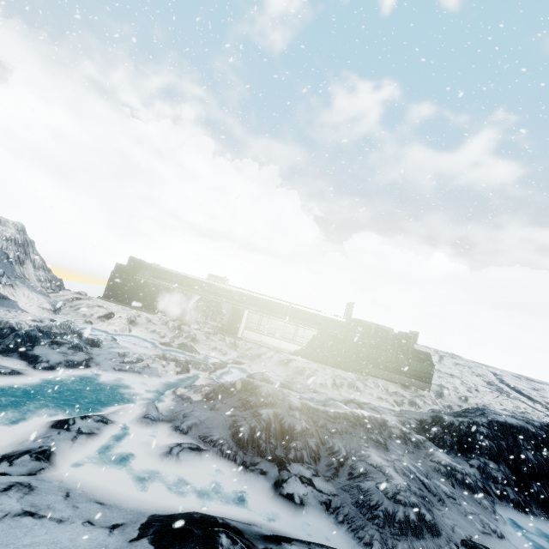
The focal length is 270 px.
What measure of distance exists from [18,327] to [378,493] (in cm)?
1491

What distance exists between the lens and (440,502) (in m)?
8.52

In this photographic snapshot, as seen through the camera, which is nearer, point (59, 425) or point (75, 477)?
point (75, 477)

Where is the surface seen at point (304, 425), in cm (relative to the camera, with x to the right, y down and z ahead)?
(107, 527, 962)

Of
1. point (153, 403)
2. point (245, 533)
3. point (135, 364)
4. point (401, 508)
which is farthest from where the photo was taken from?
point (135, 364)

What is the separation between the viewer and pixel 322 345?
85.1 ft

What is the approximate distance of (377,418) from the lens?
458 inches

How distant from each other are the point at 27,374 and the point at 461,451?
18228 mm

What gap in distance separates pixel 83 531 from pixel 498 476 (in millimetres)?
14620

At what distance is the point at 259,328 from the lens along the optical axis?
86.3 ft

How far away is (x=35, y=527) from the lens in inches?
172

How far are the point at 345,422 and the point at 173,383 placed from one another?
8084 millimetres

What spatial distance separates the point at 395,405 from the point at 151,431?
1833 cm

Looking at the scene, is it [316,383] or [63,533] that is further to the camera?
[316,383]

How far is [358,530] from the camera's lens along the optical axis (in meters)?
6.62

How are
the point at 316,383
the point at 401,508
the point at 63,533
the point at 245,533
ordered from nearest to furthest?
the point at 63,533
the point at 245,533
the point at 401,508
the point at 316,383

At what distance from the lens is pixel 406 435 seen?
1162cm

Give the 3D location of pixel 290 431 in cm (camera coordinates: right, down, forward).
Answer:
(53, 527, 919)

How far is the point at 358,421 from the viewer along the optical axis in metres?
10.8

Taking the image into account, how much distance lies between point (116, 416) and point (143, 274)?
21507 millimetres

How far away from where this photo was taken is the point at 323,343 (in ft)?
85.1

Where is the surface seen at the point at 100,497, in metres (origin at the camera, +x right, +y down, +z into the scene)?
(-3.55, 4.55, 5.61)

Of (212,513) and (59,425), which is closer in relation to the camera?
(212,513)
